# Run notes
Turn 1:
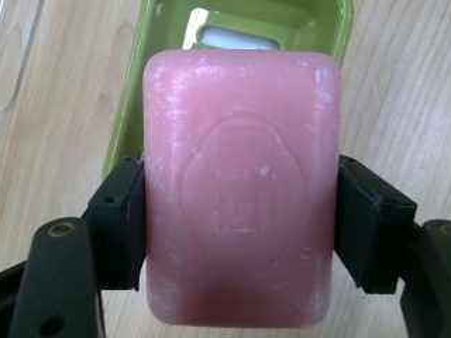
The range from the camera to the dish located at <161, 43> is 146 millimeters.
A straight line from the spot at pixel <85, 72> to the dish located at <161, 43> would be 53 millimeters long.
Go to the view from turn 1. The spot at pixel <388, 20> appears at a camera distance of 168 millimeters.
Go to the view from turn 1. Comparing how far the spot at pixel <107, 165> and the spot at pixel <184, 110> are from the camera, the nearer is the spot at pixel <184, 110>.
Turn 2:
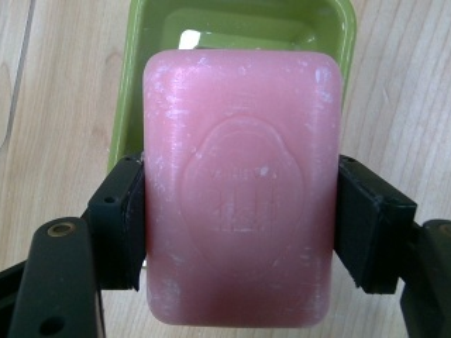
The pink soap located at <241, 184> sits 73 millimeters from the camera.
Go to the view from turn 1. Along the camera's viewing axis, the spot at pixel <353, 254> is 80 millimeters out.
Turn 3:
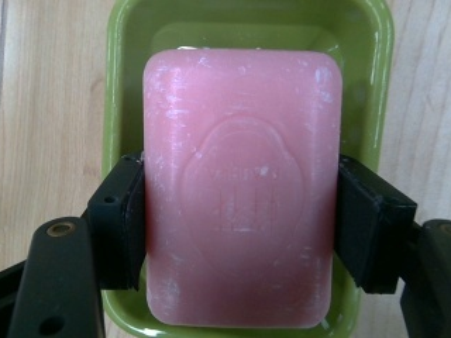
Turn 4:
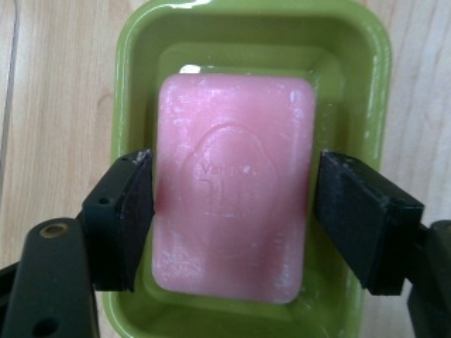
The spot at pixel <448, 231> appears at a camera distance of 69 millimeters.
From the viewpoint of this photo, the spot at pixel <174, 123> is 84 millimeters away.
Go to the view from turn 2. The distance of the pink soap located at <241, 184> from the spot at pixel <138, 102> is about 77 millimeters.
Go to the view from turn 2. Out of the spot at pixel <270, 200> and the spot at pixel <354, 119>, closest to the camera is the spot at pixel <270, 200>.
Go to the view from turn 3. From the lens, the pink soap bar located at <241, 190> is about 75 millimeters away.
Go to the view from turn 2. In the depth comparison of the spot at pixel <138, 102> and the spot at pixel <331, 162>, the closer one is the spot at pixel <331, 162>.
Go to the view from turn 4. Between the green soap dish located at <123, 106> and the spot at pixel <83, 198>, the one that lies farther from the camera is the spot at pixel <83, 198>.
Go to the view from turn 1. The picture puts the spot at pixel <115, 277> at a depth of 71 millimeters.
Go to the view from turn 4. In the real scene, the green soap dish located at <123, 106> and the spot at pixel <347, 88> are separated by 80 millimeters, point to point.
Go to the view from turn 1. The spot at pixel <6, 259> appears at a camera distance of 172 millimeters.
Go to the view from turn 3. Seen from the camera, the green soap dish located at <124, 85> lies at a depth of 103 millimeters.
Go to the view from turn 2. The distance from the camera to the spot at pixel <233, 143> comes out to 70 millimeters.
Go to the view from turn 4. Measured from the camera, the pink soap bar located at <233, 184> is 81 millimeters away.
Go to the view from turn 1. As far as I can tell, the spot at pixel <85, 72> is 167 millimeters from the camera.
